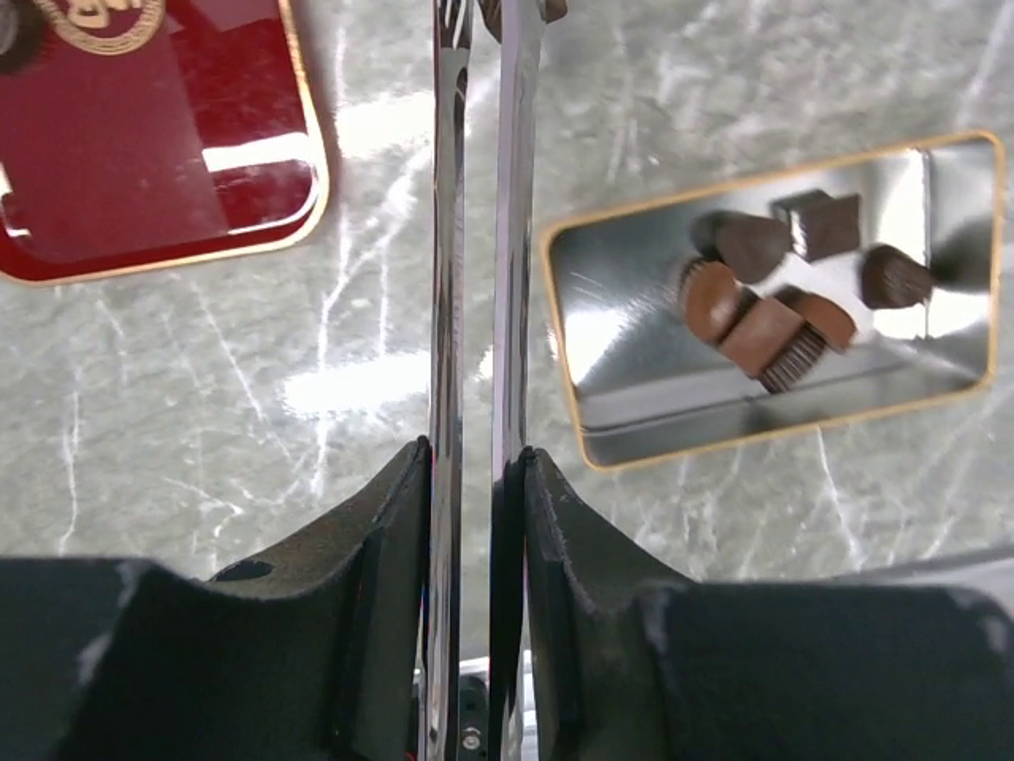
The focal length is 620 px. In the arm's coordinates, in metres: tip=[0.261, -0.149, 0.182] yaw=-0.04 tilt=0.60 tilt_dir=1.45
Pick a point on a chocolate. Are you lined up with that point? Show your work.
Chocolate: pixel (895, 281)
Spot straight below the gripper: (480, 458)
Offset right in the picture ≈ 0.201 m
Offset up in the picture ≈ 0.027 m
Picture right, in the arm's axes = (cos(yaw), sin(yaw)) = (cos(-0.04), sin(-0.04)) = (0.999, -0.040)
Picture up, in the arm's axes = (-sin(yaw), cos(yaw)) = (0.040, 0.999)
Move = offset right * picture right + offset up * picture up = 0.201 * (0.999, -0.040) + 0.027 * (0.040, 0.999) = (0.202, 0.019) m
Goal = tip + move = (0.261, -0.149) + (0.202, 0.019) = (0.463, -0.130) m
Distance to move = sqrt(0.202^2 + 0.019^2) = 0.203 m
Lined up (within 0.02 m)? 0.203 >= 0.02, so no
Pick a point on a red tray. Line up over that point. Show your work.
Red tray: pixel (160, 133)
Spot straight below the gripper: (480, 458)
Offset right in the picture ≈ -0.146 m
Offset up in the picture ≈ 0.090 m
Picture right, in the arm's axes = (cos(yaw), sin(yaw)) = (cos(-0.04), sin(-0.04)) = (0.999, -0.040)
Picture up, in the arm's axes = (-sin(yaw), cos(yaw)) = (0.040, 0.999)
Move = offset right * picture right + offset up * picture up = -0.146 * (0.999, -0.040) + 0.090 * (0.040, 0.999) = (-0.142, 0.096) m
Goal = tip + move = (0.261, -0.149) + (-0.142, 0.096) = (0.119, -0.053) m
Distance to move = sqrt((-0.142)^2 + 0.096^2) = 0.171 m
Lined up to begin with (within 0.02 m)? 0.171 >= 0.02, so no
